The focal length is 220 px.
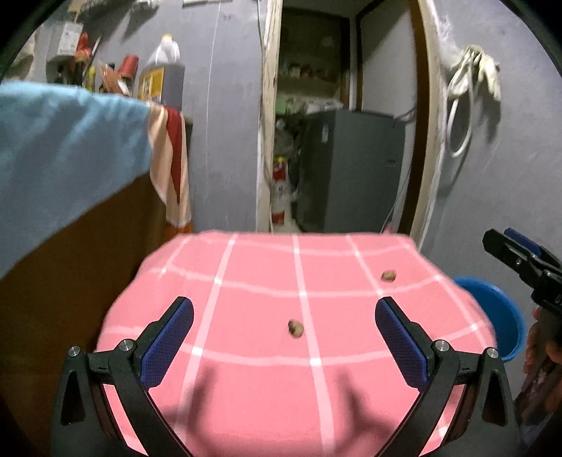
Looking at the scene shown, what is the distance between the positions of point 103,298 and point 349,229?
47.61 inches

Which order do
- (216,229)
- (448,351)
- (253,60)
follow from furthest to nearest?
(216,229) > (253,60) > (448,351)

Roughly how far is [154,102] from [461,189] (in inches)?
44.93

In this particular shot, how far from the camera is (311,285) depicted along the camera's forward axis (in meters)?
0.278

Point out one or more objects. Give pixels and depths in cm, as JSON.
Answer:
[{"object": "grey fridge", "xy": [351, 169], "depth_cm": 105.5}, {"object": "pink checked tablecloth", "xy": [260, 387], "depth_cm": 14.0}]

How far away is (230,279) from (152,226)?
0.200m

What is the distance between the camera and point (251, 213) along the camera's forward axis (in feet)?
2.330

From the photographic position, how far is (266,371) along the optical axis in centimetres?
15.5

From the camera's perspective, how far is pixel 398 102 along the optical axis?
3.442 ft

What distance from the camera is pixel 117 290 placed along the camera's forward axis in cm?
21.8

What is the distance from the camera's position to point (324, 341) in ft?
0.623

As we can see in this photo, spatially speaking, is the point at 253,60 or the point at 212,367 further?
the point at 253,60

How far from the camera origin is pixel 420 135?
0.752 metres

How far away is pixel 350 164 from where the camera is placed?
1041 millimetres

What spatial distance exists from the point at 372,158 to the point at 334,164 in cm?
24.5

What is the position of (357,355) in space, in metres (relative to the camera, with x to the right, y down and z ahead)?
(0.070, 0.111, 0.172)

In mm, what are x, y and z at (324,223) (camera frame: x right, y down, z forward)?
(232, -77, 1171)

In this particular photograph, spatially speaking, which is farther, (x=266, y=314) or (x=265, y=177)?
(x=265, y=177)
